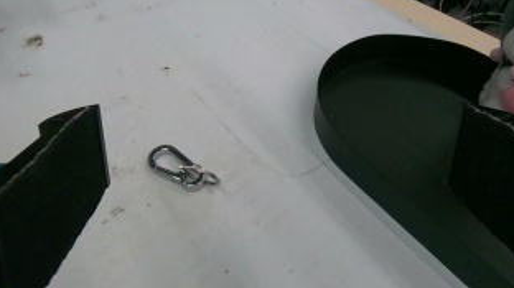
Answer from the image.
width of the silver carabiner at <191, 176> in scene: 0.019 m
the silver carabiner at <191, 176> z distance from camera: 0.252 m
